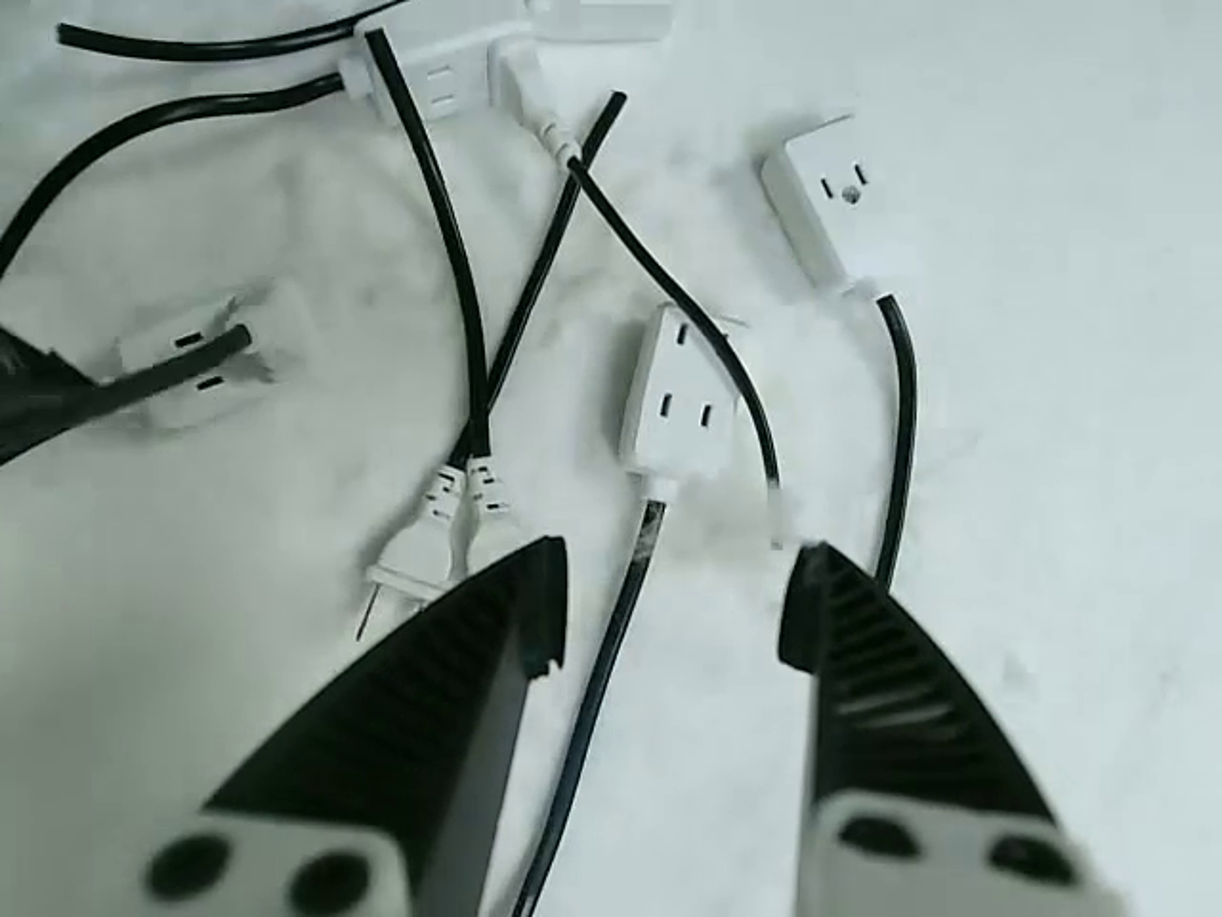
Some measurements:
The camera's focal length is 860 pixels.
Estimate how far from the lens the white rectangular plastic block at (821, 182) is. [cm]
Roughly 26.5 centimetres.

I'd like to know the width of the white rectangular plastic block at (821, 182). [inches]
Roughly 1.2 inches.

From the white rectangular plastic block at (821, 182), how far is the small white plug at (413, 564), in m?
Roughly 0.167 metres.

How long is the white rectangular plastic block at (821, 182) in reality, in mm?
Roughly 47 millimetres.

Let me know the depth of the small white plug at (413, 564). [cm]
Roughly 24.3 centimetres.

